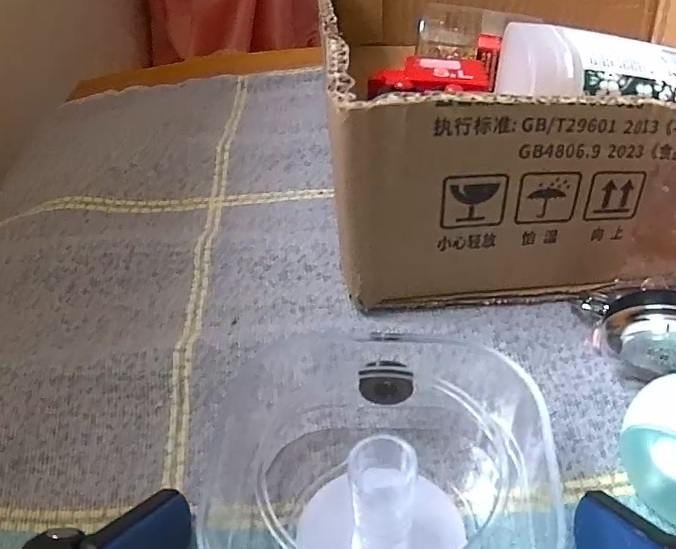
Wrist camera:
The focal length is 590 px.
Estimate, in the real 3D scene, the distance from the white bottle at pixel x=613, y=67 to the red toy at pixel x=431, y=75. Approximately 80 mm
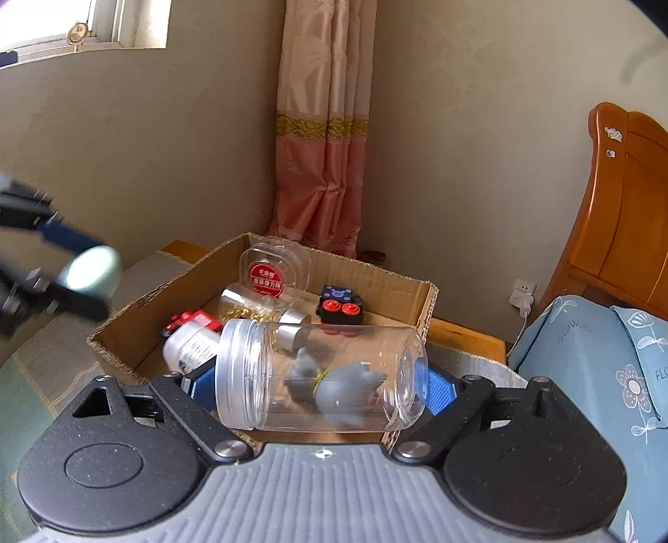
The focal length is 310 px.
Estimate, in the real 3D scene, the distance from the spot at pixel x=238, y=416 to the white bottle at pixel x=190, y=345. Approximately 137 mm
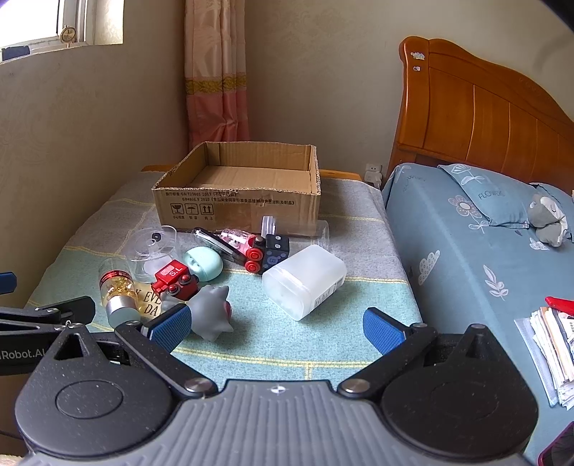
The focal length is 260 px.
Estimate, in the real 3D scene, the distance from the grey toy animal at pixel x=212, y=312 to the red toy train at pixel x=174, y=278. Approximately 78 mm
